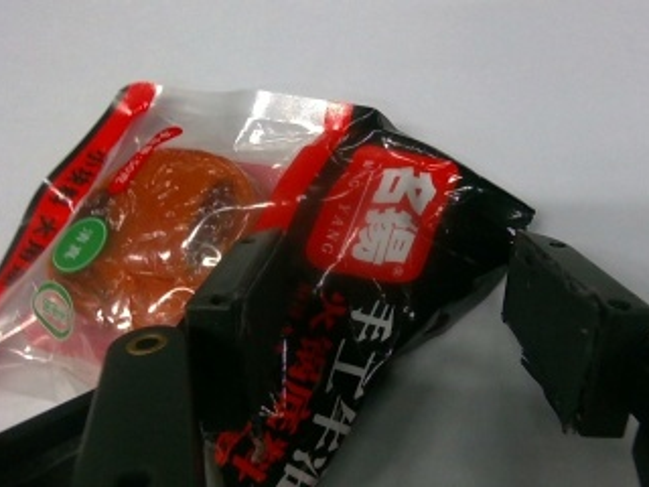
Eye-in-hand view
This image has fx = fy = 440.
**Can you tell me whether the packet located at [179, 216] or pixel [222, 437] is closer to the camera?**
pixel [222, 437]

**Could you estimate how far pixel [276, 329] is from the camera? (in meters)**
0.10 m

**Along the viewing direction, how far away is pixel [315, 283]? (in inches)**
4 in

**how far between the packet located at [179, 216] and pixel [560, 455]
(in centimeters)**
11 cm

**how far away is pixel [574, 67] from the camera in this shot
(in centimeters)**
14 cm

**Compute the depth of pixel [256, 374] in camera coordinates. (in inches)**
3 in

